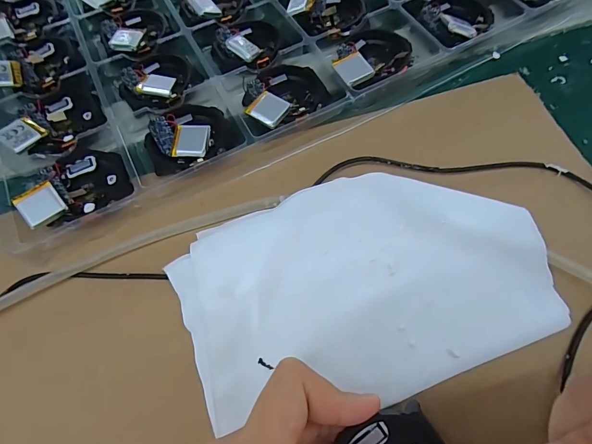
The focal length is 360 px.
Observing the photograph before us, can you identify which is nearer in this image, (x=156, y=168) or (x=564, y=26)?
(x=156, y=168)

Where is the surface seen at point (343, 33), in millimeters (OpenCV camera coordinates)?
(34, -136, 262)

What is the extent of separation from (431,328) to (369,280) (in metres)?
0.038

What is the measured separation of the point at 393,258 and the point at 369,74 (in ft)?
0.407

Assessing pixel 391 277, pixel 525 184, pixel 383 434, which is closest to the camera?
pixel 383 434

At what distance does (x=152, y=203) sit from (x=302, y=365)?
0.140 metres

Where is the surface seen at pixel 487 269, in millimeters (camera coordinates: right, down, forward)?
(98, 24, 186)

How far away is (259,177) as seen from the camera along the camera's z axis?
9.18 inches

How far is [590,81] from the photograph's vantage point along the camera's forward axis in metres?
0.249

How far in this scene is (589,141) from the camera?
0.231 meters

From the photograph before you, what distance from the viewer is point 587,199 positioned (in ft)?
0.679

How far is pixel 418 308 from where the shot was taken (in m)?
0.187

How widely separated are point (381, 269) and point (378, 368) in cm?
5.0

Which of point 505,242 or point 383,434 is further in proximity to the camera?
point 505,242

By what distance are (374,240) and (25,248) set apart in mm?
190

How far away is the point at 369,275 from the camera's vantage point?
7.69 inches

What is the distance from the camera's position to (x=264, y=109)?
0.229 metres

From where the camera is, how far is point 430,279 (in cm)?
19.0

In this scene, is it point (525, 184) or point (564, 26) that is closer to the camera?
point (525, 184)

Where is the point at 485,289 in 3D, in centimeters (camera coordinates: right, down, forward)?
(9.5, 3.4, 18.3)

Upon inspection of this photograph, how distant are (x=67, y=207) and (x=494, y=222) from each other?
0.239 meters

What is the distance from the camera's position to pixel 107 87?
0.259 metres

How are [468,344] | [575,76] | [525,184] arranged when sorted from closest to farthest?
1. [468,344]
2. [525,184]
3. [575,76]
